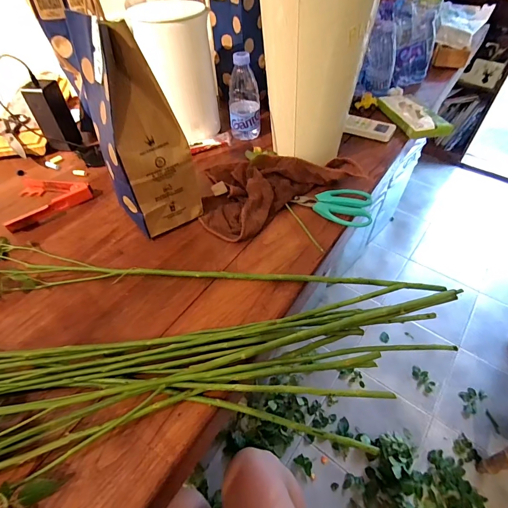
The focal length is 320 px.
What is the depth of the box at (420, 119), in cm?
73.1
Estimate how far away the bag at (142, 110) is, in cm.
45.5
